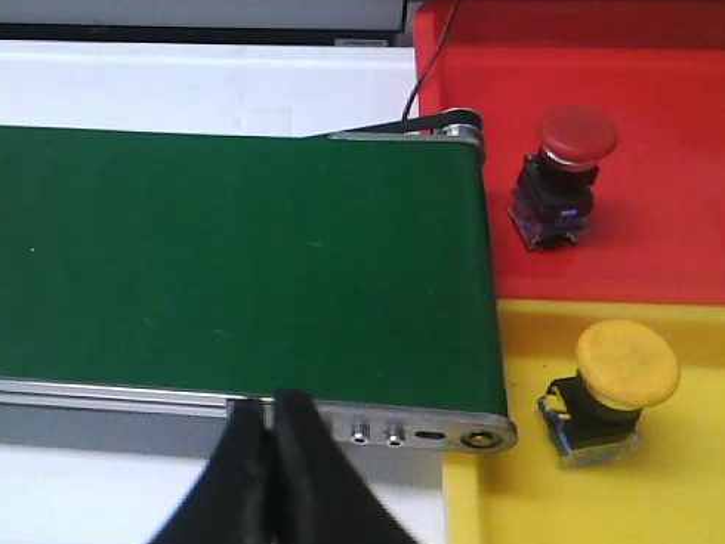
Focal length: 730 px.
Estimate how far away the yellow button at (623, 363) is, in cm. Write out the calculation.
Real span ≈ 3.7 cm
Endpoints: (581, 376), (672, 350)
Apparent span = √((672 − 581)² + (376 − 350)²) = 95 px
Depth = focal length × real span / apparent span = 730 × 3.7 / 95 = 28.4 cm
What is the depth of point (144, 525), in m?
0.33
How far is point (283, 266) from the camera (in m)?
0.33
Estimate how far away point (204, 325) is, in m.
0.31
